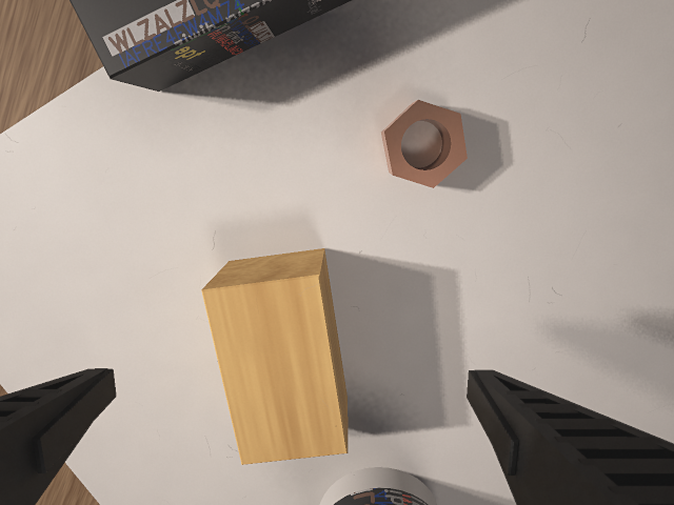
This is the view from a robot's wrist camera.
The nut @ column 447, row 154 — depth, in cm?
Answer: 18.7 centimeters.
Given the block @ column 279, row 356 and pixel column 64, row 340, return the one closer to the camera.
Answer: The block @ column 279, row 356.
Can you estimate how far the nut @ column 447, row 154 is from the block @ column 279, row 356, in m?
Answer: 0.110 meters.
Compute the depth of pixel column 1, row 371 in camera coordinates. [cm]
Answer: 23.2 centimeters.
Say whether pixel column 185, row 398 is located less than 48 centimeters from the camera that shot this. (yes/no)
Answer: Yes.
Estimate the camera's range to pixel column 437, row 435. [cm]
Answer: 23.7 centimeters.
